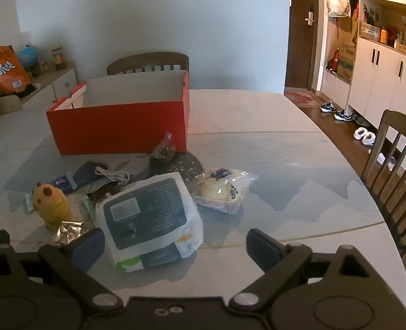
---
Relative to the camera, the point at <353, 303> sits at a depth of 0.05 meters.
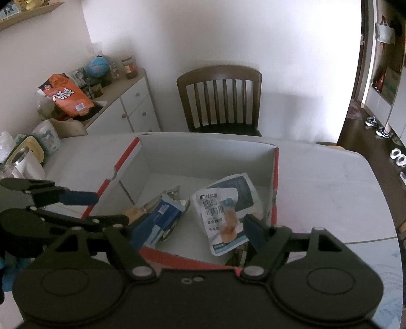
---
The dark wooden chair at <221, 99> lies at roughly 1.02 meters from the camera.
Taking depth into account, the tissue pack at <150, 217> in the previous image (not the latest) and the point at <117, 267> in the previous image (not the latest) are 0.07 meters apart.
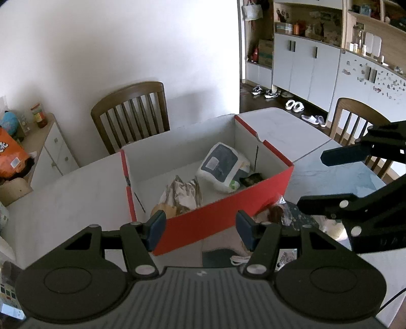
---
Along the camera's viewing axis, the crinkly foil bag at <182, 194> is 0.37 meters out.
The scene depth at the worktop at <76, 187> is 0.45 meters.
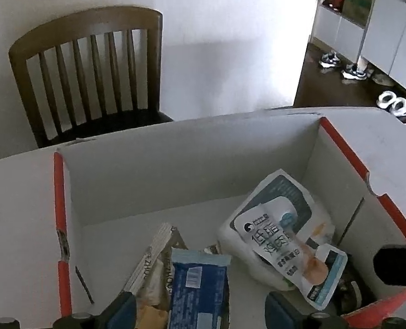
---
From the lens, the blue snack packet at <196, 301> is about 0.26 meters away.
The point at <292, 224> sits 0.33 meters from the camera.
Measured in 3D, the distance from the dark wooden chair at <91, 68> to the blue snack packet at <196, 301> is 0.90 meters.
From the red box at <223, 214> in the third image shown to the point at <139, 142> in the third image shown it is 0.23 meters.
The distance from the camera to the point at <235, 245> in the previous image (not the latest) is 0.32 meters.
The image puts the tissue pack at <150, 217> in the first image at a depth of 0.26 meters.
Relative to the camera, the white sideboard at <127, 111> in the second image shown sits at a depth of 0.91 meters.
